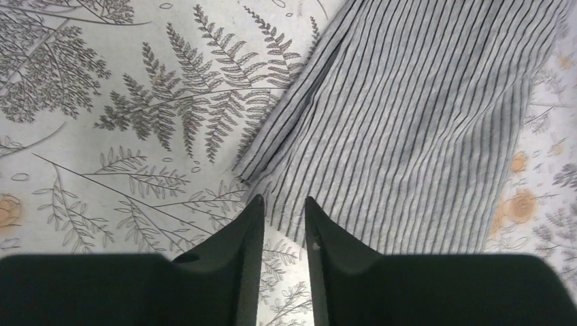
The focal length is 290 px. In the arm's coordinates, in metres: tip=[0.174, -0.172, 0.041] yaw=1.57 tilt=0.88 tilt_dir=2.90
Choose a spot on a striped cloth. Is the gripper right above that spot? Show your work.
Striped cloth: at (385, 139)
Spot straight below the gripper: (269, 194)
Error right in the picture ≈ 0.082 m
Error up in the picture ≈ 0.036 m
Picture right, in the arm's axes = (cos(yaw), sin(yaw)) = (cos(1.57), sin(1.57)) = (0.001, 1.000)
Picture up, in the arm's axes = (-sin(yaw), cos(yaw)) = (-1.000, 0.001)
Move = error right × picture right + error up × picture up = 0.082 × (0.001, 1.000) + 0.036 × (-1.000, 0.001) = (-0.036, 0.082) m
New position = tip + move = (0.174, -0.172) + (-0.036, 0.082) = (0.138, -0.090) m
Length of the move = √((-0.036)² + 0.082²) = 0.090 m
Lined up (within 0.02 m)? 0.090 ≥ 0.02, so no
